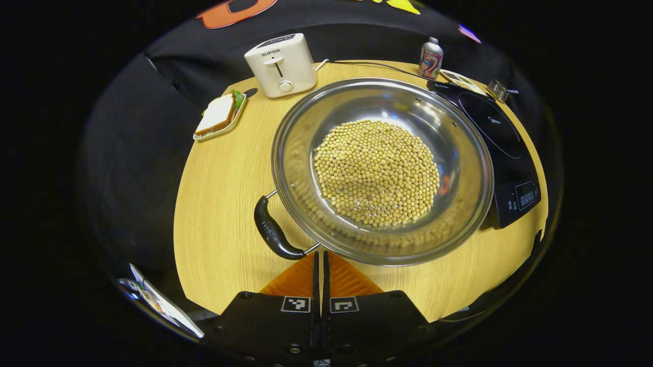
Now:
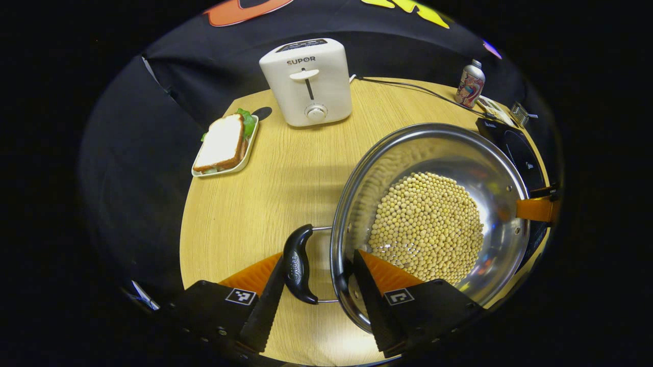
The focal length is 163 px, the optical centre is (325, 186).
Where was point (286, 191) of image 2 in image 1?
[261, 139]
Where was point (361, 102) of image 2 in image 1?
[326, 78]
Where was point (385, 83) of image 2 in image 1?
[352, 64]
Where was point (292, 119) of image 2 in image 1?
[269, 92]
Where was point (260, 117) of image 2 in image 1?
[248, 95]
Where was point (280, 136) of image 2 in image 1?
[261, 105]
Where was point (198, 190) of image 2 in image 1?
[197, 150]
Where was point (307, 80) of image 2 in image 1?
[276, 64]
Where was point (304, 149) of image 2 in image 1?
[277, 112]
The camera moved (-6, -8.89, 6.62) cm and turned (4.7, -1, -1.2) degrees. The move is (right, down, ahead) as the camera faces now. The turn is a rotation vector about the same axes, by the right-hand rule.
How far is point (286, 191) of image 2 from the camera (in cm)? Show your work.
Match in image 1: (261, 139)
Lens distortion: too large to triangulate
Depth by eye: about 22.5 cm
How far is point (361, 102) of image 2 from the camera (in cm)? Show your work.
Match in image 1: (326, 78)
Lens distortion: too large to triangulate
Depth by eye: about 29.9 cm
